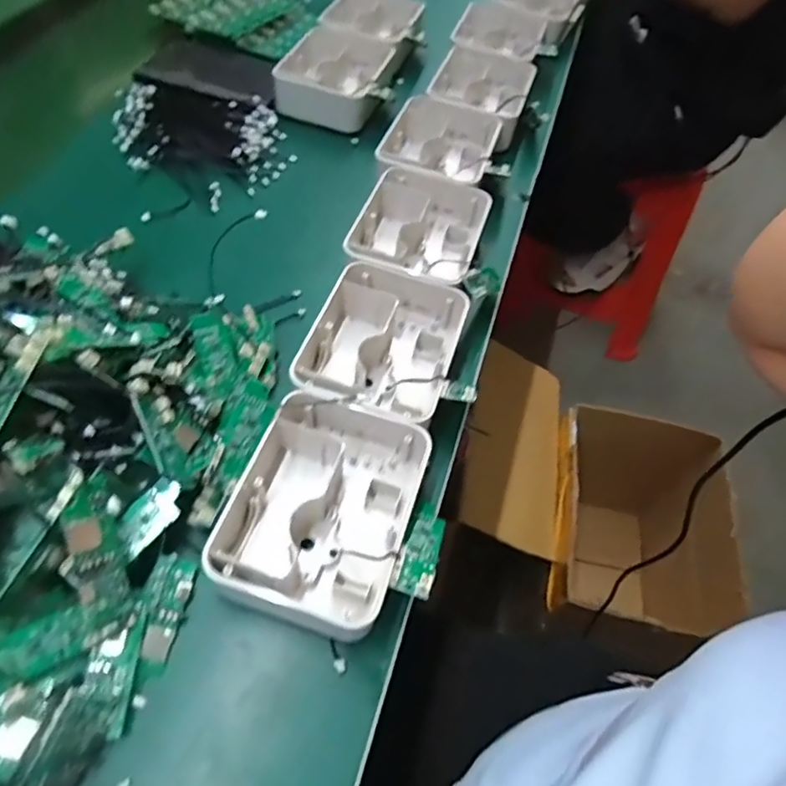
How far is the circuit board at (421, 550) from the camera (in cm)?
33.1
